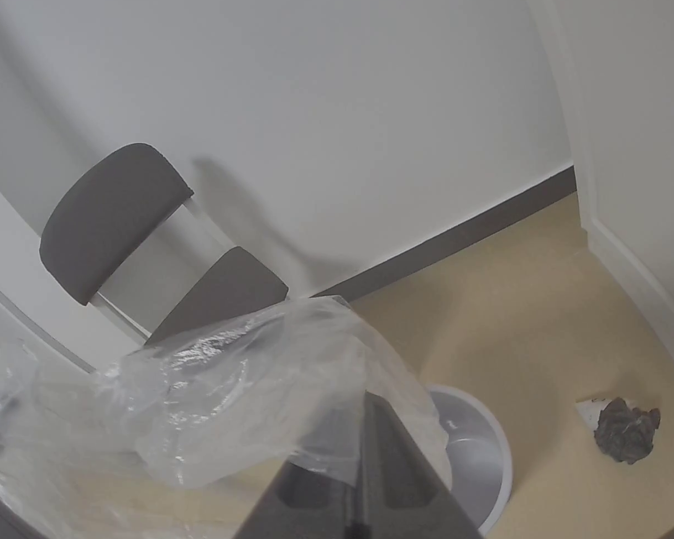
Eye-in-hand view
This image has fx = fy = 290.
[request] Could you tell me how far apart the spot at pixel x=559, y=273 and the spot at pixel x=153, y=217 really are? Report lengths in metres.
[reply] Approximately 0.955 metres.
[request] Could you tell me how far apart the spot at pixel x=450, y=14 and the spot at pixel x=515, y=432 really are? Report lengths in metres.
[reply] Approximately 0.837 metres.
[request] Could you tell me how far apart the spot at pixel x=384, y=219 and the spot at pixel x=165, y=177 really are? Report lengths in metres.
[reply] Approximately 0.563 metres.
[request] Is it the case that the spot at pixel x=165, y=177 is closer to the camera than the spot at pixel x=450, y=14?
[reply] no
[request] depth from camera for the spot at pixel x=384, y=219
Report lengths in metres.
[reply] I'd say 0.772 metres.
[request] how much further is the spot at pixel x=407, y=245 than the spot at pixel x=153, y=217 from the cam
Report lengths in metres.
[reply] 0.247 metres behind.
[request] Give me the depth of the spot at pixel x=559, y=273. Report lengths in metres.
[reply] It's 0.569 metres away.
